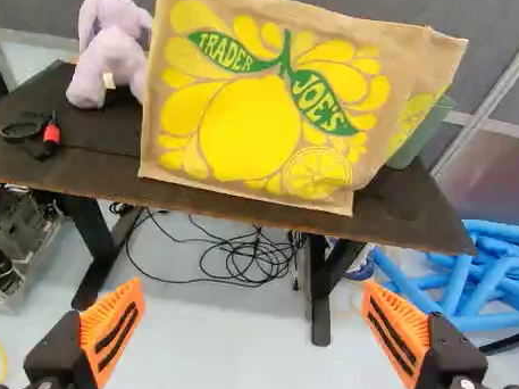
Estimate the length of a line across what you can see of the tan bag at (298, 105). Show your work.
True size ≈ 44.1 cm
Endpoints: (149, 56), (404, 141)
Size in pixels = sqrt((404 - 149)^2 + (141 - 56)^2) = 269 px
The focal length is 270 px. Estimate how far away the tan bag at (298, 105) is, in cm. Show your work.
Depth = focal length * true size / size in pixels = 270 * 44.1 / 269 = 44.3 cm
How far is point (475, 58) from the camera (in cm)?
86.4
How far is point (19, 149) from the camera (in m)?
0.542
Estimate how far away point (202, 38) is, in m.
0.414
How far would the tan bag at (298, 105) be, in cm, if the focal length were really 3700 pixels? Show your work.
Depth = focal length * true size / size in pixels = 3700 * 44.1 / 269 = 606.6 cm
